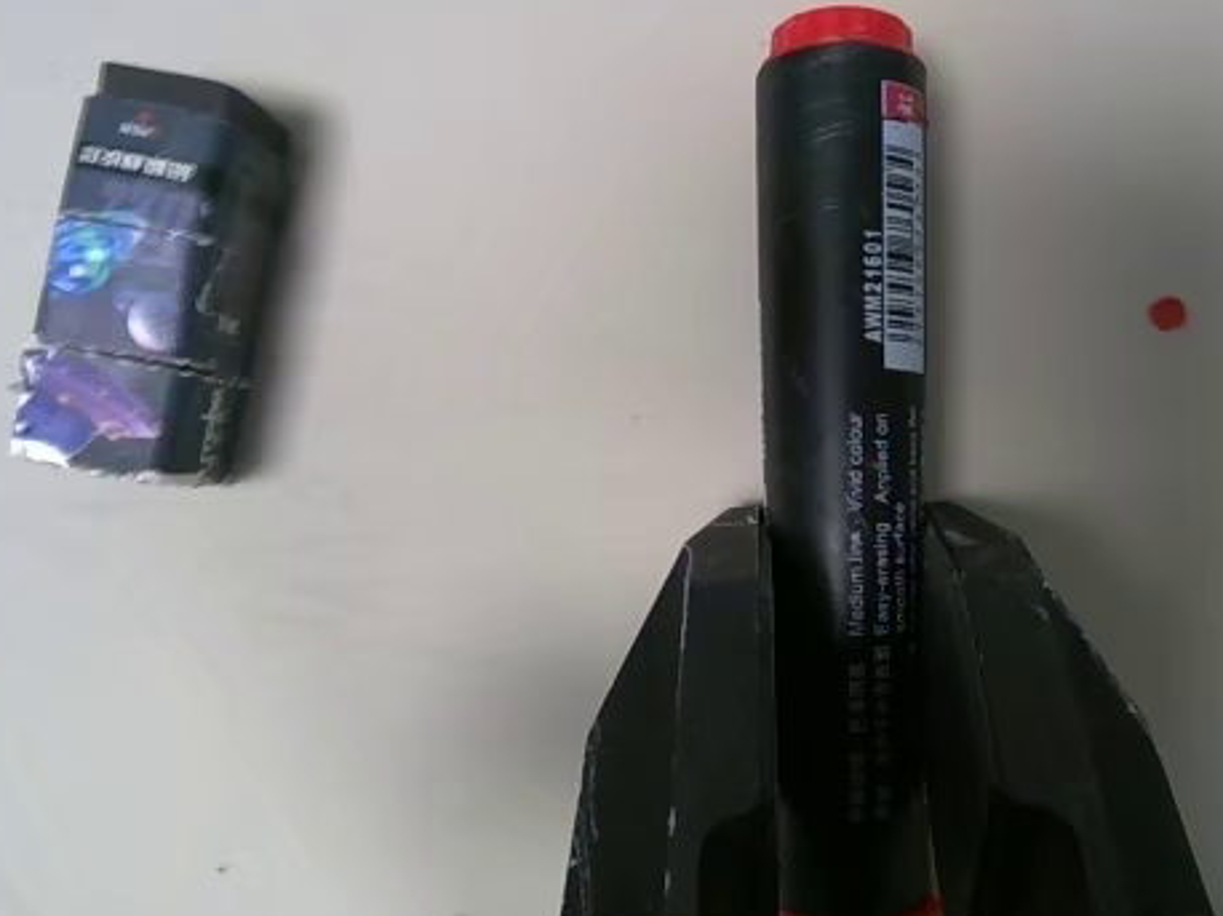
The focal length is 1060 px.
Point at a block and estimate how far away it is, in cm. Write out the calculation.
Location: (148, 268)
Edges: (120, 476), (200, 78)
Size in the image = √((200 - 120)² + (476 - 78)²) = 406 px
True size ≈ 4.2 cm
Depth = focal length · true size / size in the image = 1060 · 4.2 / 406 = 11.0 cm
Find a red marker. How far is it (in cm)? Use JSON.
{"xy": [839, 295], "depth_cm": 10.8}
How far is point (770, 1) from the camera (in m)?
0.121
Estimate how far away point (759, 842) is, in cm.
7.8
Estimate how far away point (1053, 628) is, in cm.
9.5
